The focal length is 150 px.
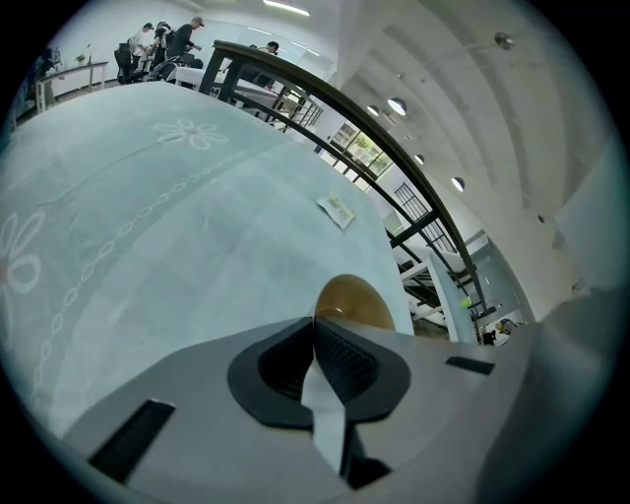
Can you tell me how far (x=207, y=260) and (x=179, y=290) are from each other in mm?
37

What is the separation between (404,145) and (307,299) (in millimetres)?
6875

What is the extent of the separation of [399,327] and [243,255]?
283 millimetres

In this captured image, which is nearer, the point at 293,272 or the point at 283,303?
the point at 283,303

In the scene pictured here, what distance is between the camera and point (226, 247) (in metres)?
0.142

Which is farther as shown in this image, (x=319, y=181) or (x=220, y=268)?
(x=319, y=181)

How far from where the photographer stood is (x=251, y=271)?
144 millimetres

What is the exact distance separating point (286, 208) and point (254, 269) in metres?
0.123

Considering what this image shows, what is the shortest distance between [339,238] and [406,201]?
701.7 centimetres

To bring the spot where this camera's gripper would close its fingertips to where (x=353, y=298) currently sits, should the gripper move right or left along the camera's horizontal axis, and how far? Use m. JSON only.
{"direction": "right", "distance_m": 0.037}

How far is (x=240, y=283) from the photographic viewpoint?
0.427 ft

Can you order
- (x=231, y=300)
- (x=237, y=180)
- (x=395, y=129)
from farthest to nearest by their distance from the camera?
(x=395, y=129)
(x=237, y=180)
(x=231, y=300)

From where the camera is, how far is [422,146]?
4279 millimetres

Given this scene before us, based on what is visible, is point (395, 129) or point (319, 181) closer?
point (319, 181)

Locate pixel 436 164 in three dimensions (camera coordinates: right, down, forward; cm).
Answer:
(499.1, -328.7, 447.5)

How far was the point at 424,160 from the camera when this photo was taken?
463.4 centimetres

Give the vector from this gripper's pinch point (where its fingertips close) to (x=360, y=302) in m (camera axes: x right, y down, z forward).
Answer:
(0.045, 0.008, 0.041)

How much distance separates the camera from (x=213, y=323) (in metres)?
0.098

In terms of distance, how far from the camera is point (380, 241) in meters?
0.385

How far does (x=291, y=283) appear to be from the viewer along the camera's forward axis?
163 mm

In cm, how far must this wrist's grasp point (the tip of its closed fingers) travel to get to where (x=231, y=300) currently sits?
8.0

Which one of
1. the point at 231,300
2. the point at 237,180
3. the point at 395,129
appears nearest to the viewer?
the point at 231,300

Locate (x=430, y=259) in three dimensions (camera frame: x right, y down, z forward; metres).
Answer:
(0.834, 0.091, 0.883)

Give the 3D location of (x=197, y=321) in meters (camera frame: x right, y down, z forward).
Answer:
(-0.090, 0.059, 0.092)

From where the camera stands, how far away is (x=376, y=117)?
4.085m

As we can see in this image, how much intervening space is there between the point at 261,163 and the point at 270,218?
151 mm
